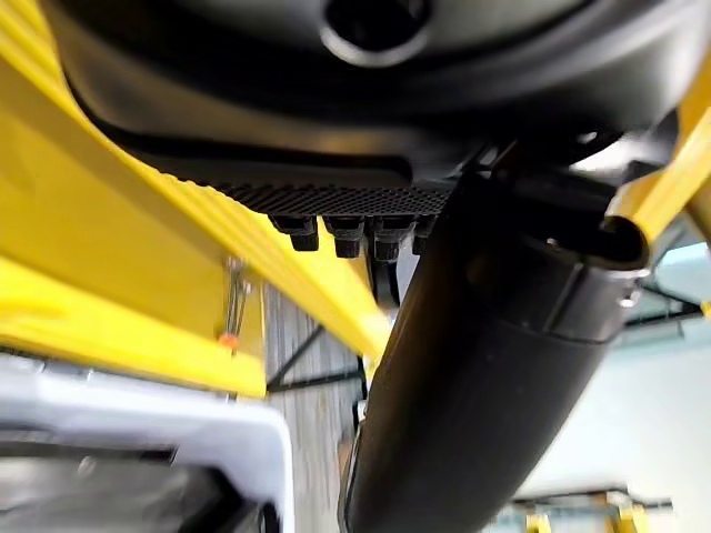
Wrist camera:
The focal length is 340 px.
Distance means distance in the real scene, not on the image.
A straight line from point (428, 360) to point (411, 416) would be 1.4 cm long.
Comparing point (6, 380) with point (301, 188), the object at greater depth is point (6, 380).
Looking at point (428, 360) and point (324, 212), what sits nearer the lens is point (428, 360).
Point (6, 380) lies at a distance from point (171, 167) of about 21.3 cm.
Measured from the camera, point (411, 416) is 6.8 cm away.
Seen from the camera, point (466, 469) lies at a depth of 6.8 cm.
